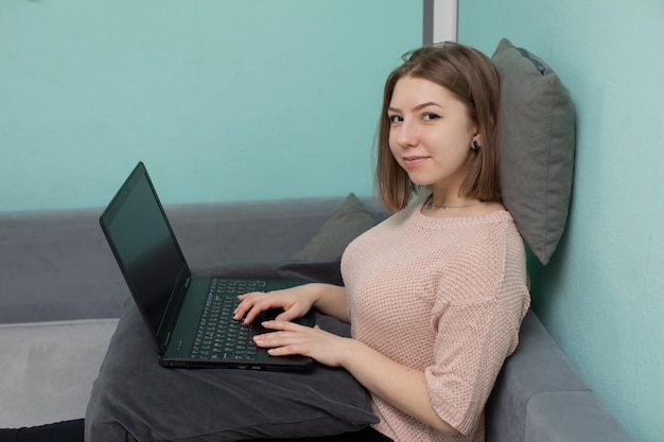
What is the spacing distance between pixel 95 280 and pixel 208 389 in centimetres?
101

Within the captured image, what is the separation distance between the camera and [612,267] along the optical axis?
1.09m

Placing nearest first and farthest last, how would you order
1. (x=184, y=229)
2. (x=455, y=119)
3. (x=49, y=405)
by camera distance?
(x=455, y=119) → (x=49, y=405) → (x=184, y=229)

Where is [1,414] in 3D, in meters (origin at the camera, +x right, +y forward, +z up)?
(-0.67, 1.62, -0.39)

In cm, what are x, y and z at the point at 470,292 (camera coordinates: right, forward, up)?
(20, 114, -10)

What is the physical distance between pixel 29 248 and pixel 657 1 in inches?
66.4

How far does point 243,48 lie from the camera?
7.54 feet

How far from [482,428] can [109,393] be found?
1.94 ft

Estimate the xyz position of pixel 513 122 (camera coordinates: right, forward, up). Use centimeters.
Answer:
(28, 123, 15)

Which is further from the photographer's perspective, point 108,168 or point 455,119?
point 108,168

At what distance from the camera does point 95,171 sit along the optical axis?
237 centimetres

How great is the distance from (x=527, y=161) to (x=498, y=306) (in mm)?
241

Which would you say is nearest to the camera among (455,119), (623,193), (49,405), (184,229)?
(623,193)

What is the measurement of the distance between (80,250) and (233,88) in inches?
25.1

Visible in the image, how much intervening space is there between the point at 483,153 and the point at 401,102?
16cm

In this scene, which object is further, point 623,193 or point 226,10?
point 226,10

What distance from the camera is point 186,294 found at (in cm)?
158

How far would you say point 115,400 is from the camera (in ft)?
4.02

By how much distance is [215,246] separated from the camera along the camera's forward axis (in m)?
2.14

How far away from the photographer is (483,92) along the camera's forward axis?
129 centimetres

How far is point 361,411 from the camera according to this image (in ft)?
4.06

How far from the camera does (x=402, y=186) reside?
1509 millimetres
